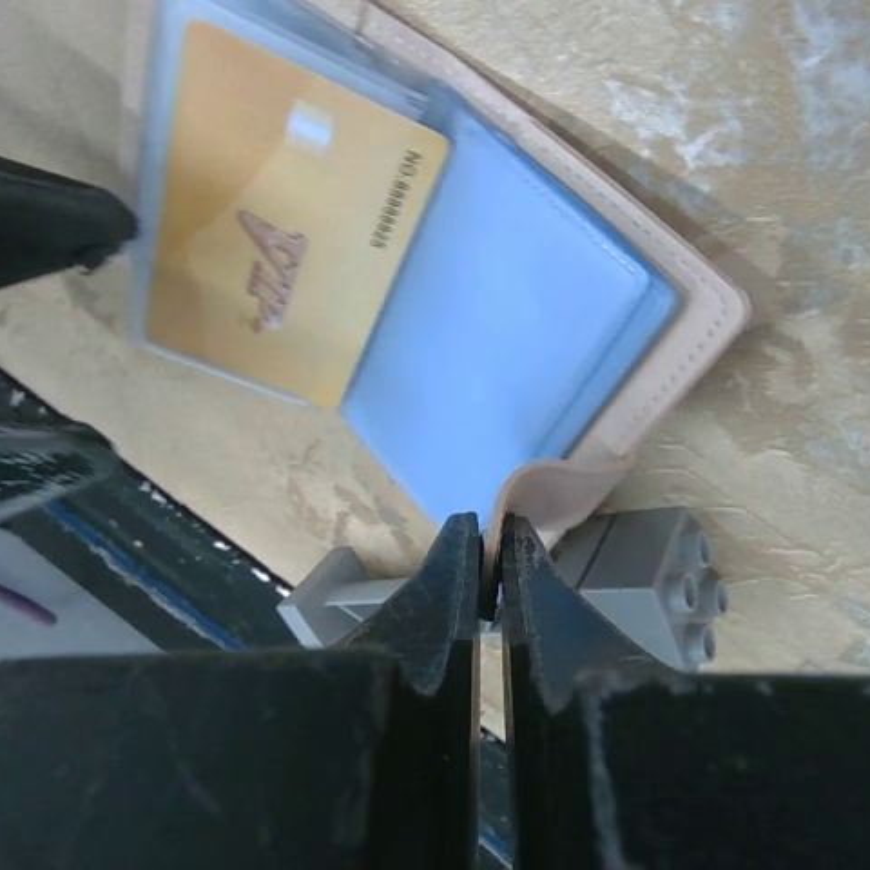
How far from the camera would you say the gold credit card is?
A: 0.046m B: 0.084m C: 0.155m
C

Compared to 0.1m, is the gold credit card wider?
A: Yes B: No
B

